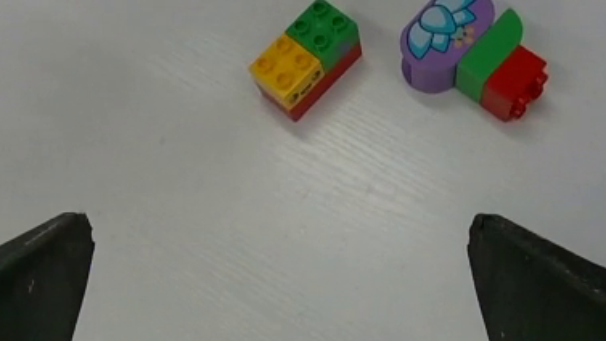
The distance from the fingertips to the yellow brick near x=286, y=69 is 23.1 centimeters.
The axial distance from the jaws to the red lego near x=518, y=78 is 17.2 centimeters.
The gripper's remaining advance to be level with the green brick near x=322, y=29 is 21.4 centimeters.
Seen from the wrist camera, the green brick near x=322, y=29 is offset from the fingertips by 2.6 centimeters right.
